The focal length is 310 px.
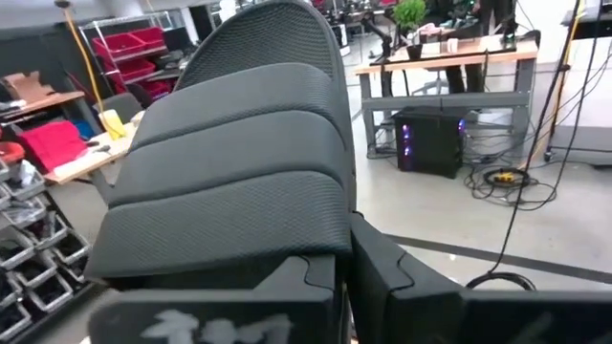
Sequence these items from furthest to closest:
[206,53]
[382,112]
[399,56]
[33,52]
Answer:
[33,52] > [382,112] > [399,56] > [206,53]

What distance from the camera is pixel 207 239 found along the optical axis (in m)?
0.097

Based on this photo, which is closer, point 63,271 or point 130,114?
point 63,271

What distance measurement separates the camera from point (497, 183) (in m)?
2.094

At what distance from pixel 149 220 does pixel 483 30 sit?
111.31 inches

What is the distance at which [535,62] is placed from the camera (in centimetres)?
202.5

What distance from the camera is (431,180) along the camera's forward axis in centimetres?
231.7

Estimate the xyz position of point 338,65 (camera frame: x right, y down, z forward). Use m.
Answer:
(0.012, -0.045, 0.126)

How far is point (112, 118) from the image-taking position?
2.118 m

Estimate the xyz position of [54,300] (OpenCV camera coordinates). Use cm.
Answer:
(-148.3, 73.2, 177.4)

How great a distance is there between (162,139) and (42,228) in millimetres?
2171

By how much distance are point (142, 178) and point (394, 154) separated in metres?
2.761

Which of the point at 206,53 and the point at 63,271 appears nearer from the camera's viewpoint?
the point at 206,53

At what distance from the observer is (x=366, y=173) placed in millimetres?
2607

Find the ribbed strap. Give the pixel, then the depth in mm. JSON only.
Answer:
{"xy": [229, 162], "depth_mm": 106}

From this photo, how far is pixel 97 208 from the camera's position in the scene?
2953 mm

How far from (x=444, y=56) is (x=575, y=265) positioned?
1461 millimetres

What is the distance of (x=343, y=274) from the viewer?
8.7cm
